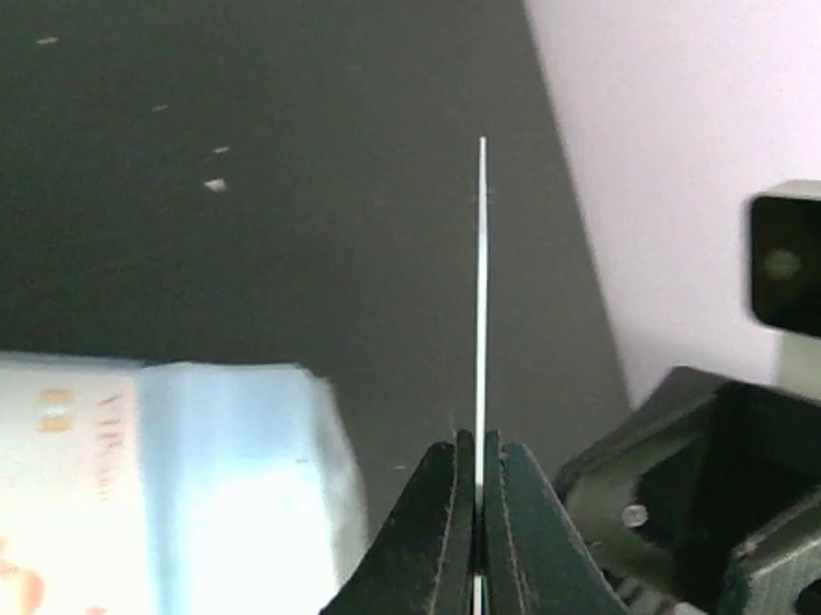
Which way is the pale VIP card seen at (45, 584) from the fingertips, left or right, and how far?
Left by 11.2 cm
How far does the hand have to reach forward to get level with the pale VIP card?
5.5 cm
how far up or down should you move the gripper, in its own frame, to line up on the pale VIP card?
Down by 9.2 cm
